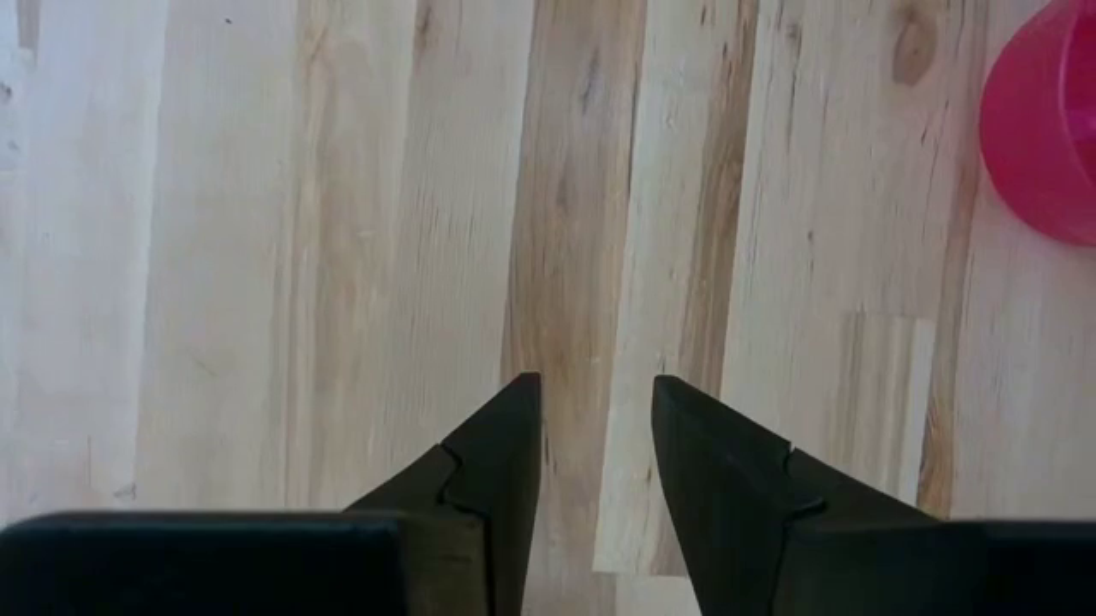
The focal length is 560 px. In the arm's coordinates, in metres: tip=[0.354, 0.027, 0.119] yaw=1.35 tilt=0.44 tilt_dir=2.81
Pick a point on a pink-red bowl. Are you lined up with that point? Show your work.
Pink-red bowl: pixel (1045, 120)
Where the gripper would land: (566, 388)
Gap right in the image ≈ 0.161 m
Gap up in the image ≈ 0.091 m
Image right, in the arm's axes = (cos(yaw), sin(yaw)) = (cos(1.35), sin(1.35)) = (0.219, 0.976)
Image up, in the arm's axes = (-sin(yaw), cos(yaw)) = (-0.976, 0.219)
Move = gap right × image right + gap up × image up = 0.161 × (0.219, 0.976) + 0.091 × (-0.976, 0.219) = (-0.054, 0.177) m
Target = tip + move = (0.354, 0.027) + (-0.054, 0.177) = (0.300, 0.204) m
Distance to move = √((-0.054)² + 0.177²) = 0.185 m
Lined up (within 0.02 m)? 0.185 ≥ 0.02, so no
